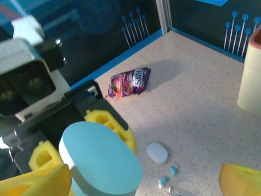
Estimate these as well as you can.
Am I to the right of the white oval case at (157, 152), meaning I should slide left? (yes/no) no
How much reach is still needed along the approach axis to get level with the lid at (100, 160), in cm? 1.1 centimeters
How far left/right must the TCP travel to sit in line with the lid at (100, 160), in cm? 2.7 centimeters to the left
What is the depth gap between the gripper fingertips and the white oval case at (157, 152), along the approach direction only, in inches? 10.8 inches
